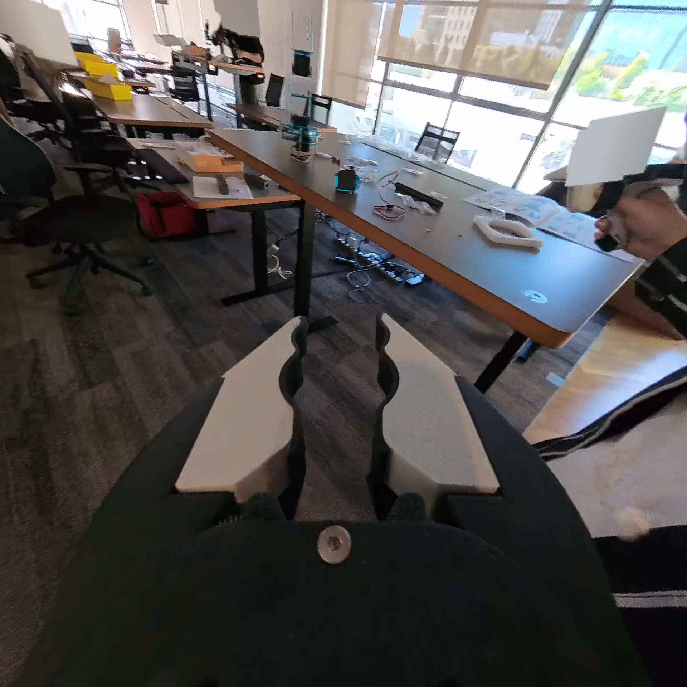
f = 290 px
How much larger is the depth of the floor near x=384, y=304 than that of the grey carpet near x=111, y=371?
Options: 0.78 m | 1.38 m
0.78 m
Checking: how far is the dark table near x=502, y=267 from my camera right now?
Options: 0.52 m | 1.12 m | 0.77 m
0.52 m
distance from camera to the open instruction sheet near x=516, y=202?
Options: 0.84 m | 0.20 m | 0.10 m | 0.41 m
0.84 m
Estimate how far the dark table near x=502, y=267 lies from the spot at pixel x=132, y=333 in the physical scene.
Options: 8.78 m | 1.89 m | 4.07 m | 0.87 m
1.89 m
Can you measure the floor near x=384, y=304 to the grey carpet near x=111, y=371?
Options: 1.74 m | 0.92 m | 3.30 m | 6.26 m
1.74 m
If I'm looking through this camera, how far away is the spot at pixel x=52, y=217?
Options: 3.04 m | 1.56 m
1.56 m
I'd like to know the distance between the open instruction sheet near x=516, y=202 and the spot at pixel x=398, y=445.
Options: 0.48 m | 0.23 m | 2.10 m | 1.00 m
1.00 m
